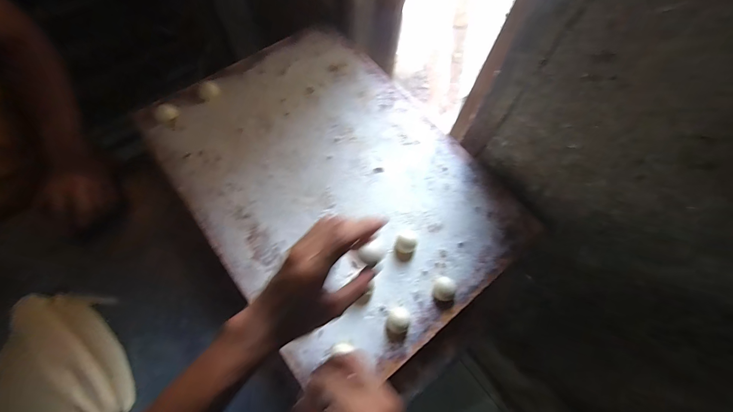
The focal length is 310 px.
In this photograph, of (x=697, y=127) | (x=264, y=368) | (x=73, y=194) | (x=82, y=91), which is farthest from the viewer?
(x=82, y=91)

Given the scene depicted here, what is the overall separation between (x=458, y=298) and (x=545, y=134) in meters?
0.266

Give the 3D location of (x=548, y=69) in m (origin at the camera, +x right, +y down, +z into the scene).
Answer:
(0.226, -0.170, 0.386)

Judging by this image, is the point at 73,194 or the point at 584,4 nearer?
the point at 584,4

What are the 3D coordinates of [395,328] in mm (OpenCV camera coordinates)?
(40, 169, 427)

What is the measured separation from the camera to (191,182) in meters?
0.504

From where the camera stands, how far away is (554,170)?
18.31 inches

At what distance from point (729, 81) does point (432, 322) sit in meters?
0.392

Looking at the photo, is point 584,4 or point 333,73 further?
point 333,73

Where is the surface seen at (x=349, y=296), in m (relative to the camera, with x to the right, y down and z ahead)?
(-0.017, 0.088, 0.301)

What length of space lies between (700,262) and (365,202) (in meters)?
0.436

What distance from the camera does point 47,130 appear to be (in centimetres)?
56.8

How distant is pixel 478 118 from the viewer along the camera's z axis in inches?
20.59

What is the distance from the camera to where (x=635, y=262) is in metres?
0.446

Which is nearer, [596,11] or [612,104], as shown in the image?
[596,11]

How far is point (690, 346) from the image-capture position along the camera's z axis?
0.468 metres

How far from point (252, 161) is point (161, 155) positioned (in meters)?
0.153

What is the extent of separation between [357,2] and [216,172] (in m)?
0.440

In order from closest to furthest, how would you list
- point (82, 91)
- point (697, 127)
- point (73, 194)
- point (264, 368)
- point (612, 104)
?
point (697, 127) < point (612, 104) < point (264, 368) < point (73, 194) < point (82, 91)

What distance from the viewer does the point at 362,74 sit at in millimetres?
618

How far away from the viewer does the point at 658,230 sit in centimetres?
39.8

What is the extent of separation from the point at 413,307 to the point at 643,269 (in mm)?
334

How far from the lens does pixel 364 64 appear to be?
0.628 metres
